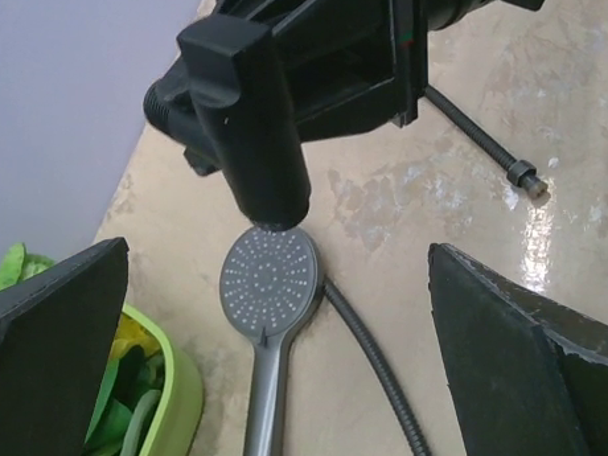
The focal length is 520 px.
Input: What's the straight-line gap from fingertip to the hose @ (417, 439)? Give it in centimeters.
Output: about 31.9 centimeters
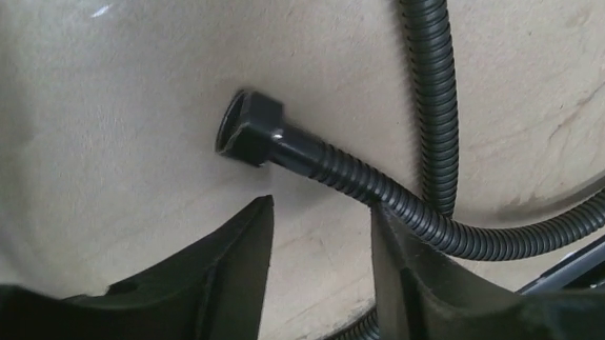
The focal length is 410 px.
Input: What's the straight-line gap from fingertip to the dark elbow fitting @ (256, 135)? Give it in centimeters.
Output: about 4.0 centimeters
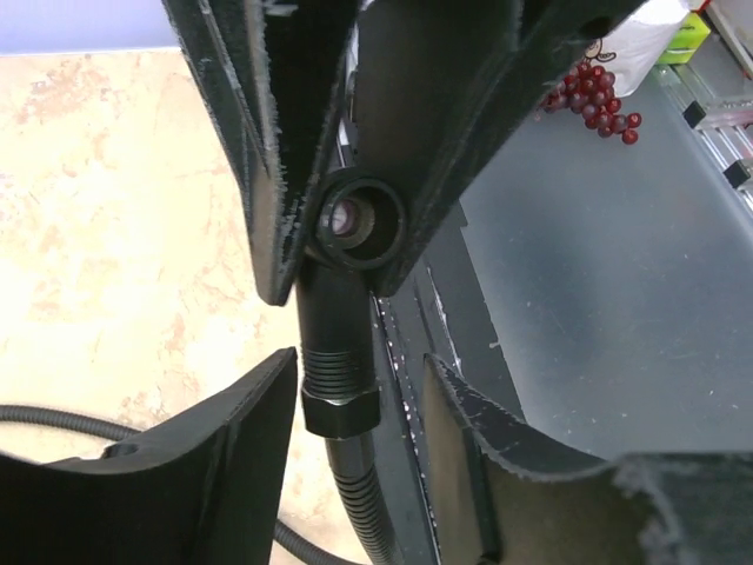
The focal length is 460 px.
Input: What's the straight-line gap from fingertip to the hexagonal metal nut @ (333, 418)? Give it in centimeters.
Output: about 2.8 centimeters
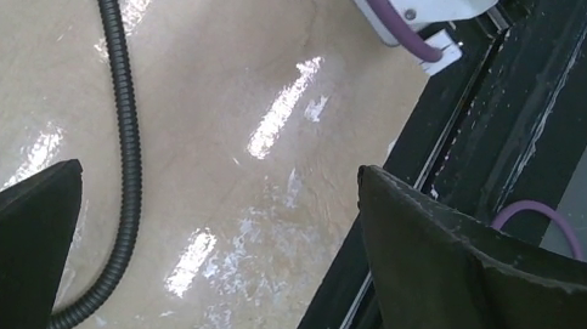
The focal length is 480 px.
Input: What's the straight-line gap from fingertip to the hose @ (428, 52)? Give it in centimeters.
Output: about 12.9 centimeters
